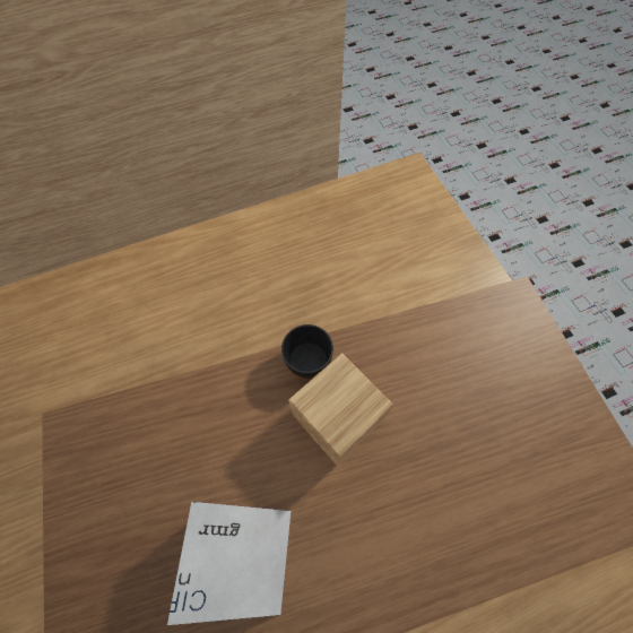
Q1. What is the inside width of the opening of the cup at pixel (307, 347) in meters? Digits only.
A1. 0.04

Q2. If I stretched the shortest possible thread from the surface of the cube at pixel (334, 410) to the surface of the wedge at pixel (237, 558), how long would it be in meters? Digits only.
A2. 0.05

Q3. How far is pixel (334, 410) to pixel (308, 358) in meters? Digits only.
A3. 0.08

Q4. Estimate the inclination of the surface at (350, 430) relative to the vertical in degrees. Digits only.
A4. 90

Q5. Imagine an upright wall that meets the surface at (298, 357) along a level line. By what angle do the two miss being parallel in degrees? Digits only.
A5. 90

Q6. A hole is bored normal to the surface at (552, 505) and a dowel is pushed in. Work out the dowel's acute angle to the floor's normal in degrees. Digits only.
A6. 0

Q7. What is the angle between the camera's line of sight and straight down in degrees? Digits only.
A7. 26

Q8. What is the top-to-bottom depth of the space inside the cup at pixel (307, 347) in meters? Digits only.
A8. 0.03

